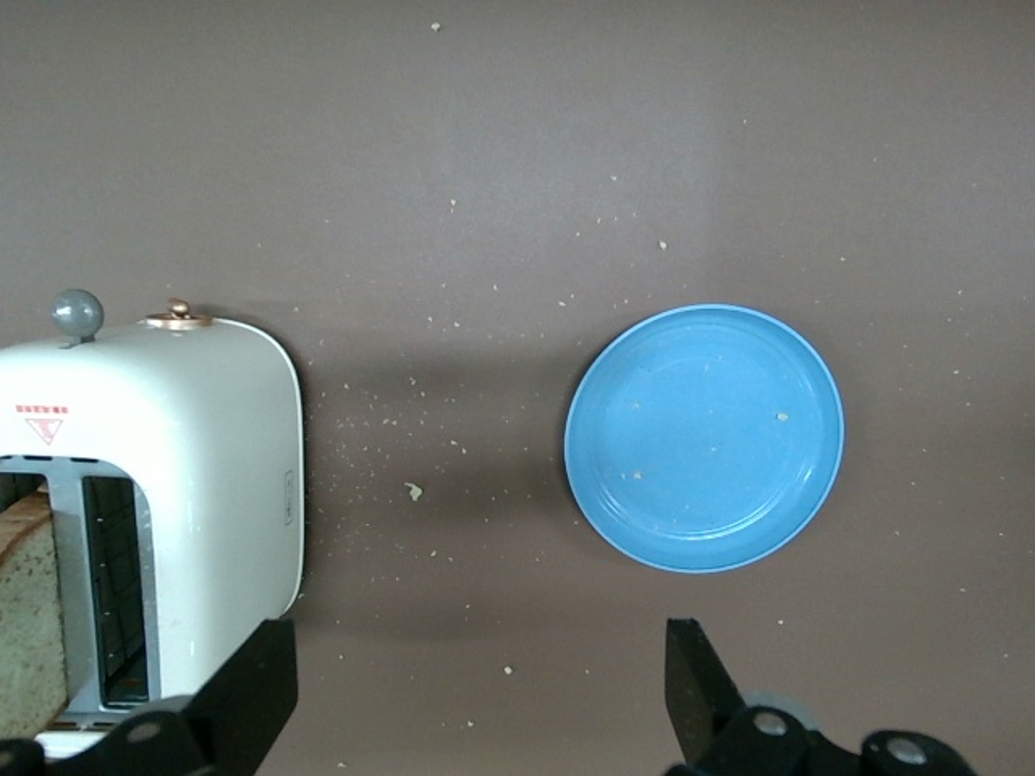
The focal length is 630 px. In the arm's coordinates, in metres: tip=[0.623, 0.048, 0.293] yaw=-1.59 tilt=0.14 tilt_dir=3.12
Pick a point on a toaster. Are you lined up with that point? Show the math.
Toaster: pixel (156, 427)
Where the gripper would land: (508, 388)
Offset right in the image ≈ -0.163 m
Offset up in the image ≈ 0.020 m (measured parallel to the ground, though from here the point appears below the landing spot)
Image right, in the arm's axes = (cos(yaw), sin(yaw)) = (cos(-1.59), sin(-1.59)) = (-0.019, -1.000)
Image up, in the arm's axes = (-sin(yaw), cos(yaw)) = (1.000, -0.019)
Move = offset right · image right + offset up · image up = -0.163 · (-0.019, -1.000) + 0.020 · (1.000, -0.019) = (0.023, 0.163) m
Target = tip + move = (0.623, 0.048) + (0.023, 0.163) = (0.646, 0.211) m
Length of the move = √(0.023² + 0.163²) = 0.165 m
Lined up (within 0.02 m)? 0.165 ≥ 0.02, so no
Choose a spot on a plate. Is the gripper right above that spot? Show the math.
Plate: pixel (705, 429)
Where the gripper would land: (508, 388)
Offset right in the image ≈ 0.145 m
Offset up in the image ≈ -0.033 m
Image right, in the arm's axes = (cos(yaw), sin(yaw)) = (cos(-1.59), sin(-1.59)) = (-0.019, -1.000)
Image up, in the arm's axes = (-sin(yaw), cos(yaw)) = (1.000, -0.019)
Move = offset right · image right + offset up · image up = 0.145 · (-0.019, -1.000) + (-0.033) · (1.000, -0.019) = (-0.036, -0.144) m
Target = tip + move = (0.623, 0.048) + (-0.036, -0.144) = (0.587, -0.096) m
Length of the move = √((-0.036)² + (-0.144)²) = 0.148 m
Lined up (within 0.02 m)? 0.148 ≥ 0.02, so no
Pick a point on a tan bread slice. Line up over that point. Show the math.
Tan bread slice: pixel (34, 695)
Where the gripper would land: (508, 388)
Offset right in the image ≈ -0.228 m
Offset up in the image ≈ -0.106 m
Image right, in the arm's axes = (cos(yaw), sin(yaw)) = (cos(-1.59), sin(-1.59)) = (-0.019, -1.000)
Image up, in the arm's axes = (-sin(yaw), cos(yaw)) = (1.000, -0.019)
Move = offset right · image right + offset up · image up = -0.228 · (-0.019, -1.000) + (-0.106) · (1.000, -0.019) = (-0.102, 0.230) m
Target = tip + move = (0.623, 0.048) + (-0.102, 0.230) = (0.521, 0.278) m
Length of the move = √((-0.102)² + 0.230²) = 0.252 m
Already lined up (within 0.02 m)? 0.252 ≥ 0.02, so no
